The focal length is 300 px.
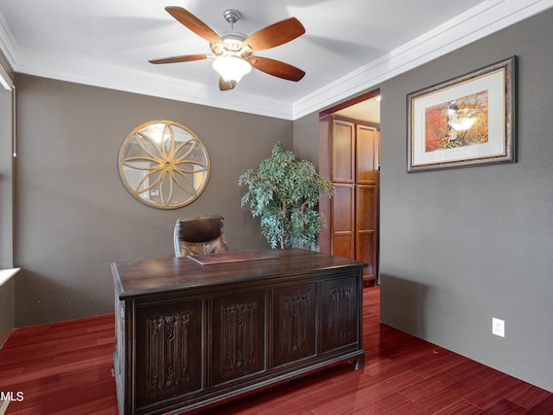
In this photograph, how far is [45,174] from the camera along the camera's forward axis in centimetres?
286

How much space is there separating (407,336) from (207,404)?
1.91m

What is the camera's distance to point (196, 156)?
11.9 ft

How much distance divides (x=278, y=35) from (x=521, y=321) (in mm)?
2465

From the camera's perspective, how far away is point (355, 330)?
87.6 inches

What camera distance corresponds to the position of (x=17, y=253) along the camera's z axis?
2.75m

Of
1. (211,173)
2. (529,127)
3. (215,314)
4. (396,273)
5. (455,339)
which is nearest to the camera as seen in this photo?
(215,314)

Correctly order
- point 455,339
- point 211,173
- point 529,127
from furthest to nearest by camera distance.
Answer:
point 211,173, point 455,339, point 529,127

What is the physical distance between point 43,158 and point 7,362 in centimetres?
177

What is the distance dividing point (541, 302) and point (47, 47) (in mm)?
4381

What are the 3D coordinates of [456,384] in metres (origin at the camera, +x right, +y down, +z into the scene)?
(1.17, 1.16, 2.03)

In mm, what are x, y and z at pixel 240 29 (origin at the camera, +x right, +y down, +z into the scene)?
(-296, -1446, 2458)

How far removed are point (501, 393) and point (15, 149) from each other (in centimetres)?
424

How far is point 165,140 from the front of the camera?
11.2 feet

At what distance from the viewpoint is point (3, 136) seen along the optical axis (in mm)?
2622

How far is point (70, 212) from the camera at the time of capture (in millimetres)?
2972

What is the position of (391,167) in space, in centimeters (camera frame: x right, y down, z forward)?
(112, -39, 300)

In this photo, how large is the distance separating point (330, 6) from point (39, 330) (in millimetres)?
3692

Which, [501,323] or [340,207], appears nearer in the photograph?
[501,323]

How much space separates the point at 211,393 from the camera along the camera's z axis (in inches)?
66.1

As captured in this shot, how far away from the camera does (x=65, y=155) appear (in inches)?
116

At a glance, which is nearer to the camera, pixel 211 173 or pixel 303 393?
pixel 303 393

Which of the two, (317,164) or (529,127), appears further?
(317,164)
